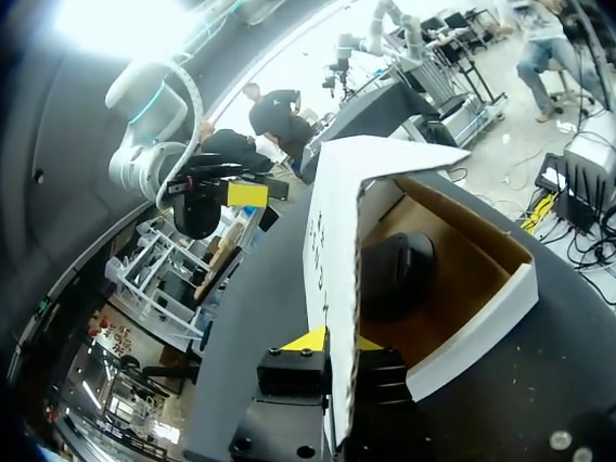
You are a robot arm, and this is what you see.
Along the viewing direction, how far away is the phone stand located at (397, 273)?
18.4 centimeters
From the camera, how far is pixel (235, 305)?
57.9 centimeters
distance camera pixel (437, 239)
18.4 centimeters
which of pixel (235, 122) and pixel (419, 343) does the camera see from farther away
pixel (235, 122)
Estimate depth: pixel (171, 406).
279.4 centimeters
